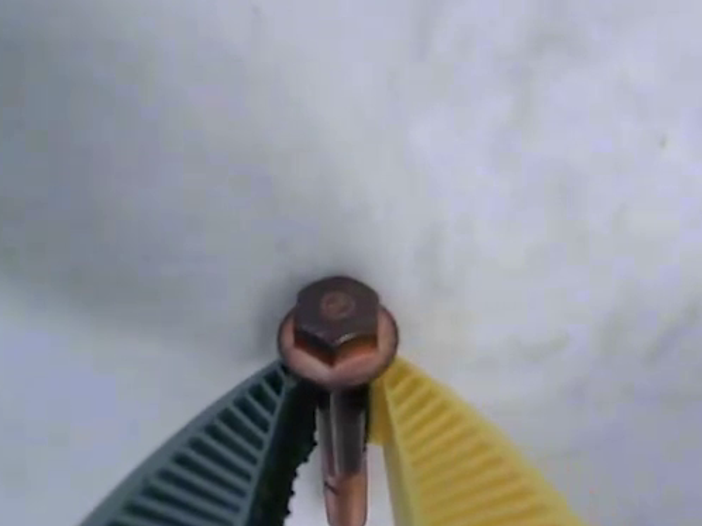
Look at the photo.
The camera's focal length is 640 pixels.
How far does the copper bolt at x=341, y=391 lie from the point of view of this shot?
Roughly 0.11m
Estimate the camera's range to the surface at x=219, y=65.
Roughly 0.09m
what is distance of the surface at x=52, y=426 to the camera
Roughly 0.14m
